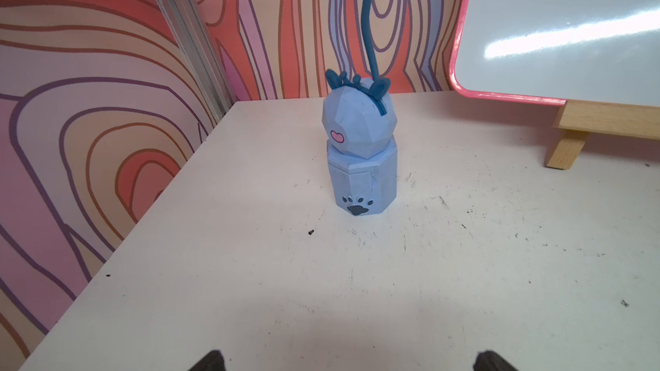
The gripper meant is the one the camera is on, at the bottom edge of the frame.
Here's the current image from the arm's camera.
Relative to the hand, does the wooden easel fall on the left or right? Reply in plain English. The answer is right.
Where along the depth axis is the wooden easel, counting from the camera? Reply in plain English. It's 18.8 cm away.
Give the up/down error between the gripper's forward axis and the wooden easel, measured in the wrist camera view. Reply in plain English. Go 5.8 cm up.
